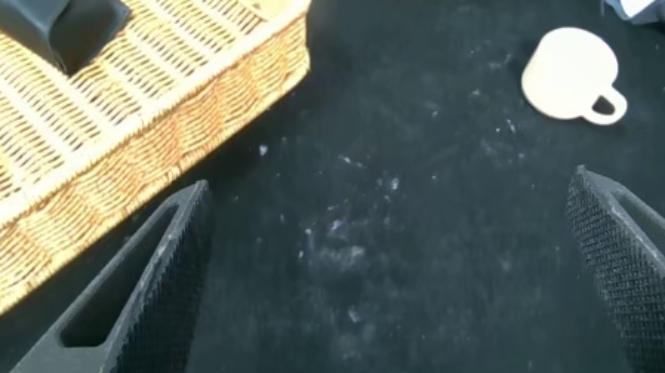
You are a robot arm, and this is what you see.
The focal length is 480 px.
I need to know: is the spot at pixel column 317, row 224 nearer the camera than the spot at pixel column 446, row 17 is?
yes
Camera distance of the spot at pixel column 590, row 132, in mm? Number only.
343
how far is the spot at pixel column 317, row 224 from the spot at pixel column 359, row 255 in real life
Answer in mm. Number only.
33
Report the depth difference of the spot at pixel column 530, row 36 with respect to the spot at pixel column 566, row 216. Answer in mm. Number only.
73
